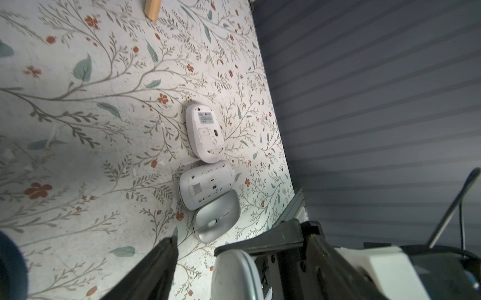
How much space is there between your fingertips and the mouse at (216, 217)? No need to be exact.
7 inches.

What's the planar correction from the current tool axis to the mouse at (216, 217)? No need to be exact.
2 inches left, then 5 inches down.

